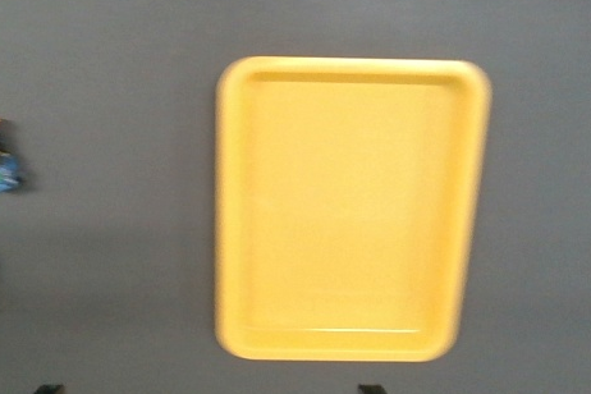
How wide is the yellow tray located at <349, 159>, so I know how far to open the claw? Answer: roughly 10.5 in
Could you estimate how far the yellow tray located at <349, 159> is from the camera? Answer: roughly 20.9 in
